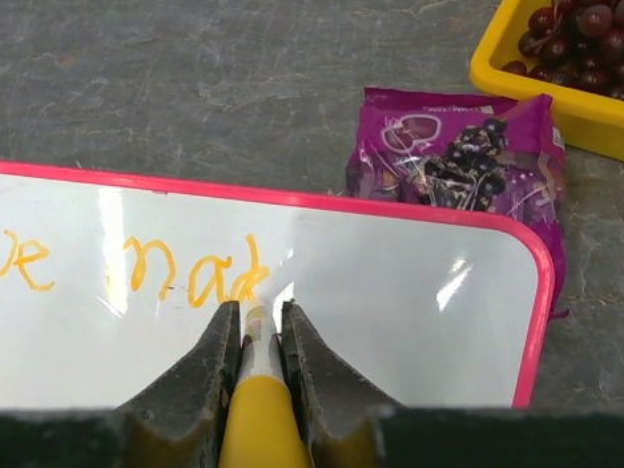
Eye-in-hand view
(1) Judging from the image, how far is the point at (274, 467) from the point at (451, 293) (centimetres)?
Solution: My estimate is 15.1 centimetres.
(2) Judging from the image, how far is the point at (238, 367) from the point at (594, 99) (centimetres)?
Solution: My estimate is 32.7 centimetres.
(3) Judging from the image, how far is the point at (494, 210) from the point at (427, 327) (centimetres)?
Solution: My estimate is 13.9 centimetres.
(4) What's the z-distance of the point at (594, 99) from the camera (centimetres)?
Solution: Approximately 34.7 centimetres.
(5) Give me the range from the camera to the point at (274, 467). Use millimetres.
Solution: Estimated at 68 millimetres.
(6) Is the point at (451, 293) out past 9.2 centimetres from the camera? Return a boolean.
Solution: true
